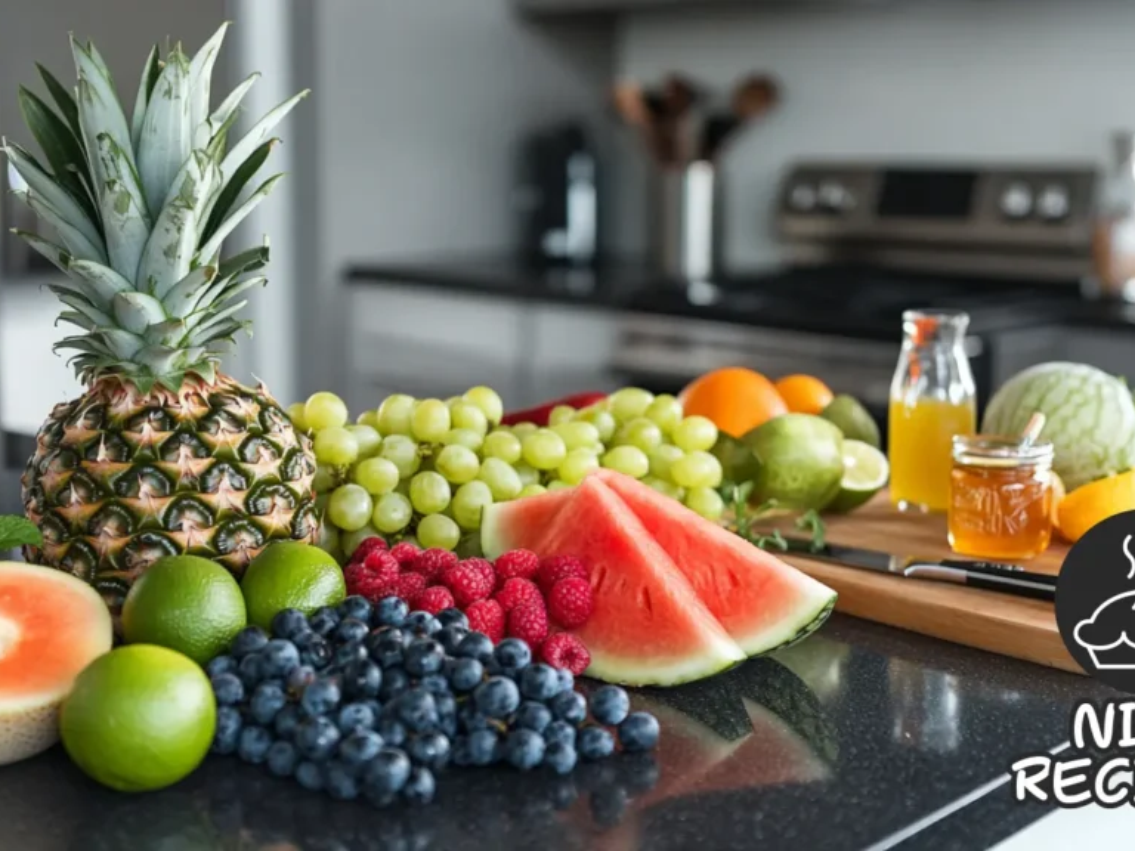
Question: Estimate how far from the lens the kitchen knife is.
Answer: 118.3 centimetres

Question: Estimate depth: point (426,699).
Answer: 95.6 centimetres

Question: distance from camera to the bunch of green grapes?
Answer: 122.8 centimetres

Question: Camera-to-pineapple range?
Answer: 107.5 centimetres

